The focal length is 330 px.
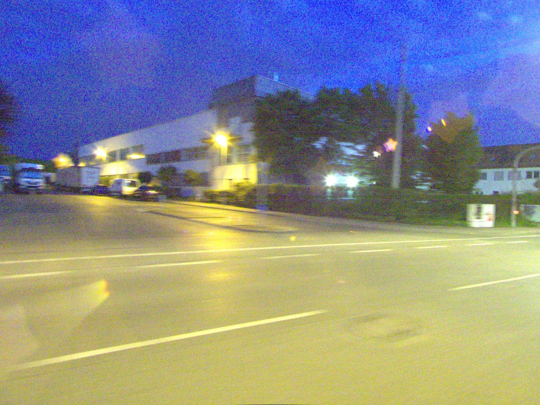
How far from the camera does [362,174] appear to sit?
99.1 ft

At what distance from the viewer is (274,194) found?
27543 millimetres

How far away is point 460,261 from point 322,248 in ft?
12.5

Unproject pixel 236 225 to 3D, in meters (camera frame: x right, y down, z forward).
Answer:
(-1.59, 1.05, 15.74)

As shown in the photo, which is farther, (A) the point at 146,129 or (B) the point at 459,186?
(A) the point at 146,129

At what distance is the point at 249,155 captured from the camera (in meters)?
34.5

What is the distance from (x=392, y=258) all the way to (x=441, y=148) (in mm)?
19546

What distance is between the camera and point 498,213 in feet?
74.8

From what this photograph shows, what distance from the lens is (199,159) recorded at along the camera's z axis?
4027cm

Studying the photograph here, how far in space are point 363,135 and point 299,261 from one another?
24.1 m

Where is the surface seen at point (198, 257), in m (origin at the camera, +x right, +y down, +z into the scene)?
(-1.77, 1.31, 8.30)

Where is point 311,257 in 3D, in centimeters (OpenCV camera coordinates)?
(109, 139, 865)

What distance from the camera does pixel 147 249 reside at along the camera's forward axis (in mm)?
9019

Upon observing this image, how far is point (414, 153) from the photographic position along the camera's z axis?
29.3 m

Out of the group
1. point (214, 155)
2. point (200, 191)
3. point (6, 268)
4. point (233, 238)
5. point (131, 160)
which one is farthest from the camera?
point (131, 160)

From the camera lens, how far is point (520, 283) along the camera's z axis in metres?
6.53

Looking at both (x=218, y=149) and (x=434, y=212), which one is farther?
(x=218, y=149)

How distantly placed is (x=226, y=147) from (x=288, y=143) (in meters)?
8.67

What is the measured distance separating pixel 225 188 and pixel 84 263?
82.6ft

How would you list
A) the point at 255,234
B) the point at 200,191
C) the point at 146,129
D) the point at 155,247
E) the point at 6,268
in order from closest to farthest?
the point at 6,268 → the point at 155,247 → the point at 255,234 → the point at 200,191 → the point at 146,129

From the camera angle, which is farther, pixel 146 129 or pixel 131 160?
pixel 131 160

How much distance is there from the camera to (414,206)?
828 inches

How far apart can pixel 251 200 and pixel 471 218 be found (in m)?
16.7
